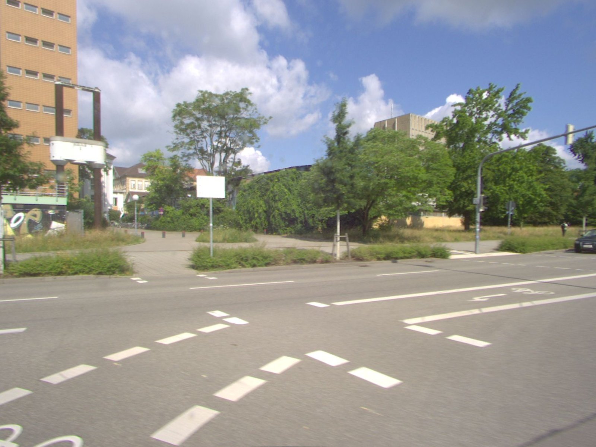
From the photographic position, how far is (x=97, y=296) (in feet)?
27.0

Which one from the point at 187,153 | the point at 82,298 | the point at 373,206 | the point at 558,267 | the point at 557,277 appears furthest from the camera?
the point at 187,153

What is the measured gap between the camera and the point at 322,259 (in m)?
15.9

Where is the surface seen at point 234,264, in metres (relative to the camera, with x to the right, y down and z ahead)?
(-2.37, 1.48, 13.56)

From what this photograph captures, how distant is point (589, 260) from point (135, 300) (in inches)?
795

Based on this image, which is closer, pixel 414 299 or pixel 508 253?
pixel 414 299

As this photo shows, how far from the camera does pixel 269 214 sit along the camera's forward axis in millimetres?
35533

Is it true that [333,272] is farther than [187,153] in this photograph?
No

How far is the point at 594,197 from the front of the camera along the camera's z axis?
25921 mm

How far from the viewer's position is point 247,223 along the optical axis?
126 ft

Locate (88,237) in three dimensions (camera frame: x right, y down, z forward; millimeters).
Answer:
(-11577, 742, 19871)

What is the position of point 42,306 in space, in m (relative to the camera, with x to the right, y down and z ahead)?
(-5.07, 1.58, 7.07)

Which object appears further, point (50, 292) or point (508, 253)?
point (508, 253)

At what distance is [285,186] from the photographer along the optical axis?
33.8 meters

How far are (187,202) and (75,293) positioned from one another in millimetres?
37380

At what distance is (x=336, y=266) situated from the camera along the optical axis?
15052 mm

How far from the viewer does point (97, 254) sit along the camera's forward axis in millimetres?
11719

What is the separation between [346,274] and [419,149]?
15.8 meters

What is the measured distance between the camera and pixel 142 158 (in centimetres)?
4917

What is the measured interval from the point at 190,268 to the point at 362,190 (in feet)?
25.9

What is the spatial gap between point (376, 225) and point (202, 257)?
2411cm

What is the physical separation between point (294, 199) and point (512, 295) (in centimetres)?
2585

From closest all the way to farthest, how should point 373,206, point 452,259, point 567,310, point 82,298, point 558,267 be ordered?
1. point 567,310
2. point 82,298
3. point 558,267
4. point 452,259
5. point 373,206
